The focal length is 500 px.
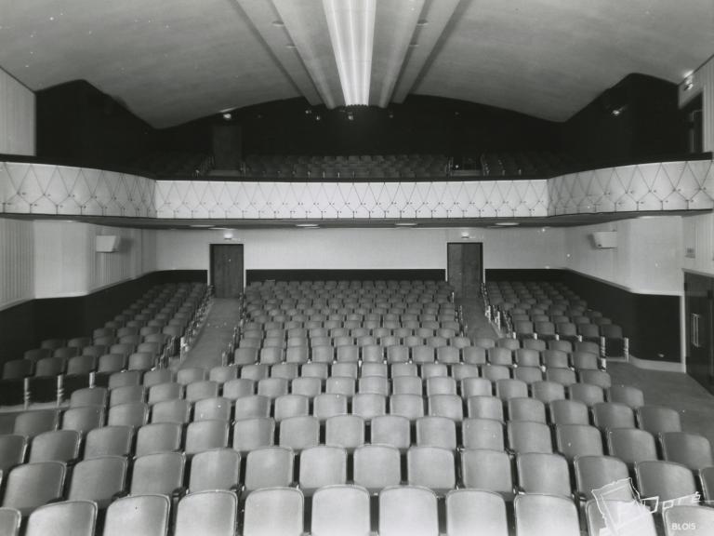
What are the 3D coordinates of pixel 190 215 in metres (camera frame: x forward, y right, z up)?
(12.95, -4.29, 1.35)

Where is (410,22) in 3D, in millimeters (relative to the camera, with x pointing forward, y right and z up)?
(10070, 1070, 4904)

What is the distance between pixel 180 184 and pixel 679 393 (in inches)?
470

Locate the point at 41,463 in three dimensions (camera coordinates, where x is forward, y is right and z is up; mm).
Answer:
(4680, -2936, -1821)

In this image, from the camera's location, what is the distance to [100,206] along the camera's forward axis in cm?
1024

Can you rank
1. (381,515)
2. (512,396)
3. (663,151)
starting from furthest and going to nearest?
(663,151) → (512,396) → (381,515)

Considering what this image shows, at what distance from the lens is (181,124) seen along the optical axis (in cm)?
1792

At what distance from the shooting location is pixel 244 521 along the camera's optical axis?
3.95 meters

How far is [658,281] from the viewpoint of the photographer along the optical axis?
1085cm

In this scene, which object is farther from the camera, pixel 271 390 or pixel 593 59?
pixel 593 59

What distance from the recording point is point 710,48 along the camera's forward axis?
30.3ft

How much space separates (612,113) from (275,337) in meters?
10.1

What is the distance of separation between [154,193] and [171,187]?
0.43 metres

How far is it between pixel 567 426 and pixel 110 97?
1330 centimetres

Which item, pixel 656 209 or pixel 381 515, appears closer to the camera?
pixel 381 515

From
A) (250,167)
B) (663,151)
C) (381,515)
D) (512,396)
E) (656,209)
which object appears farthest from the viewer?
(250,167)

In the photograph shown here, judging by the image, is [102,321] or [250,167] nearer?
[102,321]

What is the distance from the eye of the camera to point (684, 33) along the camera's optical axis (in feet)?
29.8

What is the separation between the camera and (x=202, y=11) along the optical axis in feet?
34.3

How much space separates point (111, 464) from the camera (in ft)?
15.8

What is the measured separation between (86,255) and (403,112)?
1165cm

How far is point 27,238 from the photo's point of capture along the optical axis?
10.4 metres

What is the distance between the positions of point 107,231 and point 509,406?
427 inches
